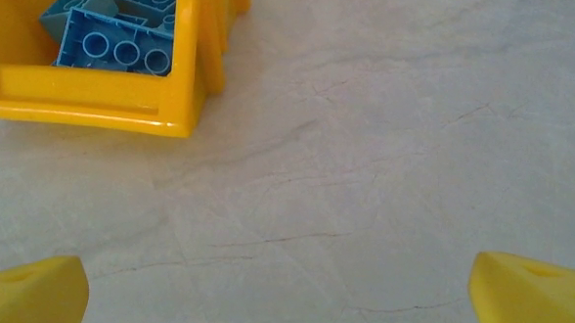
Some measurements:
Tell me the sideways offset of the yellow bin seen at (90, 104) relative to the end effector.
Something like 0.094 m left.
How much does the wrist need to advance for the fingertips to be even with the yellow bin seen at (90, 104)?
0.113 m from the fingertips.
